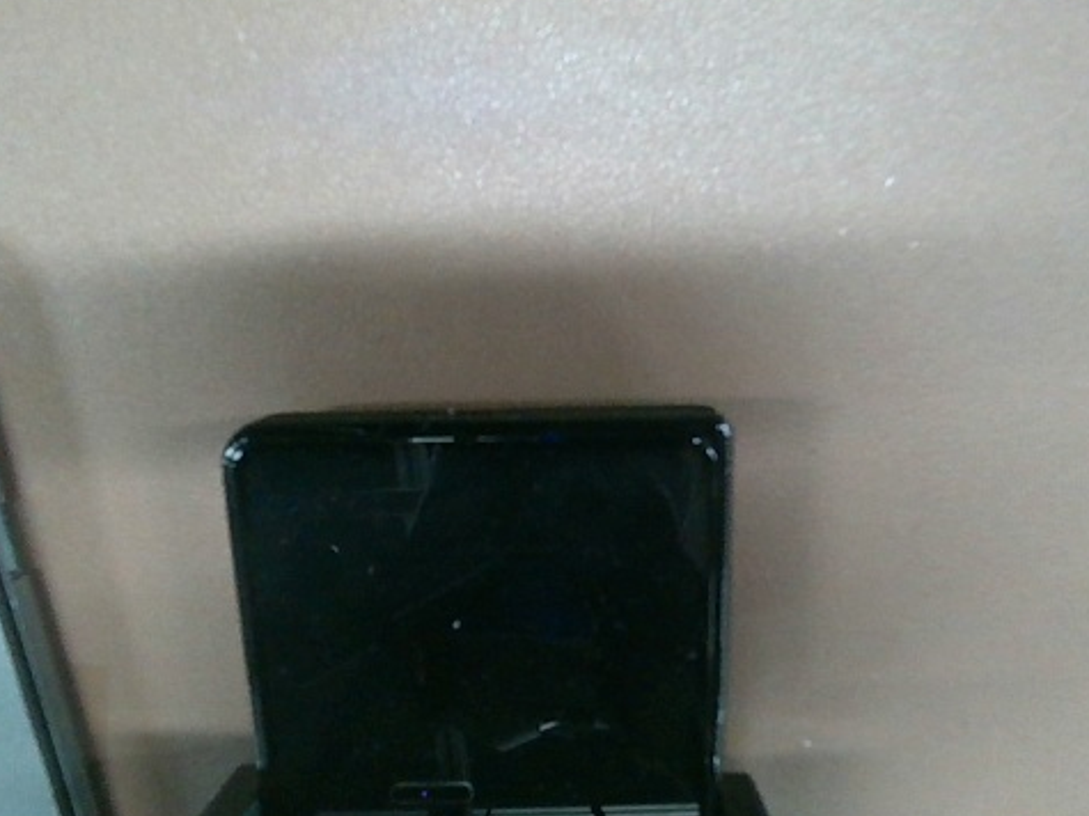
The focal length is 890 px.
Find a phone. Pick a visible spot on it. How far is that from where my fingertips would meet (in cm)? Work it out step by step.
Where the fingertips would meet: at (502, 805), depth ≈ 16.4 cm
Phone: at (480, 592), depth ≈ 13.2 cm
Ahead = object depth - fingertip depth = 13.2 - 16.4 = -3.2 cm
Right of the fingertips ≈ -0.1 cm
Down from the fingertips ≈ -4.3 cm
Total distance = sqrt(ahead^2 + right^2 + down^2) = sqrt((-3.2)^2 + (-0.1)^2 + (-4.3)^2) = 5.4 cm
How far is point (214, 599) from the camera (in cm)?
14.6
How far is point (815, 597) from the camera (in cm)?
14.3
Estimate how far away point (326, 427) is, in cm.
12.8
